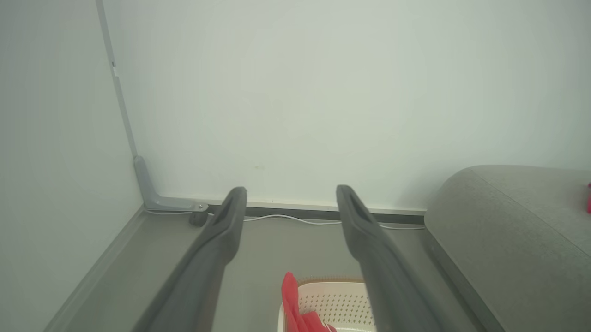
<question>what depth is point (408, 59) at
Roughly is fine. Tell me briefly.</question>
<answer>In camera coordinates, point (408, 59) has a depth of 24 inches.</answer>
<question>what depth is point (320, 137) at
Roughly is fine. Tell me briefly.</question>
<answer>In camera coordinates, point (320, 137) has a depth of 28 inches.</answer>
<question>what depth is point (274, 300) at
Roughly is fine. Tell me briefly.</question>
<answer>In camera coordinates, point (274, 300) has a depth of 23 inches.</answer>
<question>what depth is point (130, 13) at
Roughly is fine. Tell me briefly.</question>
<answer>In camera coordinates, point (130, 13) has a depth of 20 inches.</answer>
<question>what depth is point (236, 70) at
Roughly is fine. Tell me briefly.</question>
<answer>In camera coordinates, point (236, 70) has a depth of 24 inches.</answer>
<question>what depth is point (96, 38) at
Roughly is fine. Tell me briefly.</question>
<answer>In camera coordinates, point (96, 38) has a depth of 19 inches.</answer>
